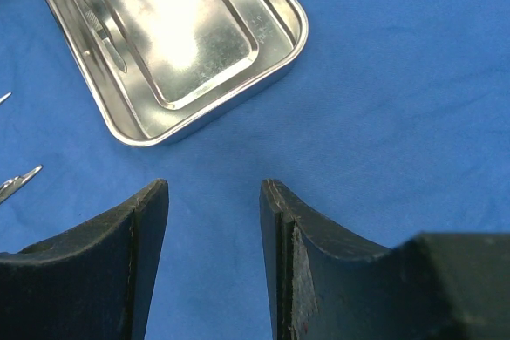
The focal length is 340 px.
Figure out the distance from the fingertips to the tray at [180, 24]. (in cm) Approximately 19.2cm
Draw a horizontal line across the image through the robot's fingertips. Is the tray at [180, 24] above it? Yes
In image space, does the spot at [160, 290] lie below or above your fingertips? Below
